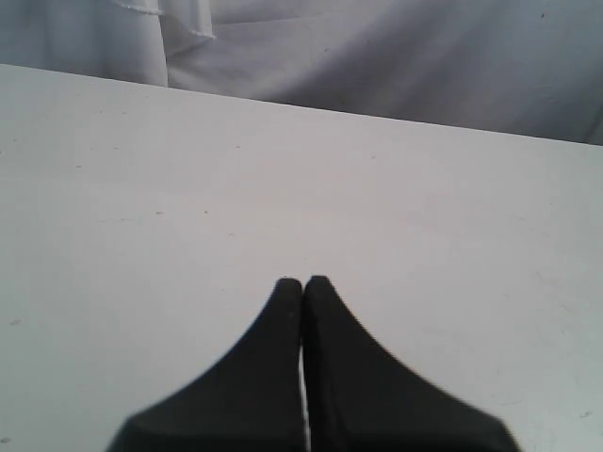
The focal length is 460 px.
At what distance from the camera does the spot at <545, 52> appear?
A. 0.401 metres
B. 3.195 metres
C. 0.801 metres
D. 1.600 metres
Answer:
C
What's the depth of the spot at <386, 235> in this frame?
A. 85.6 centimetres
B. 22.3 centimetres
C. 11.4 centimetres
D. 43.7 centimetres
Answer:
D
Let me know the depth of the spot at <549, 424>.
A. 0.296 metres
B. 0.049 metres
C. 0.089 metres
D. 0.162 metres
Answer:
A
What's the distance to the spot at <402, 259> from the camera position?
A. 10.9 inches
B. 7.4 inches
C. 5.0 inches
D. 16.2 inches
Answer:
D
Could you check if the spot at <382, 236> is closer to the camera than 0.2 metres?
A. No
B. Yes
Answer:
A
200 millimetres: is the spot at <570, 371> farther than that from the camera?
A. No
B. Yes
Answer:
B
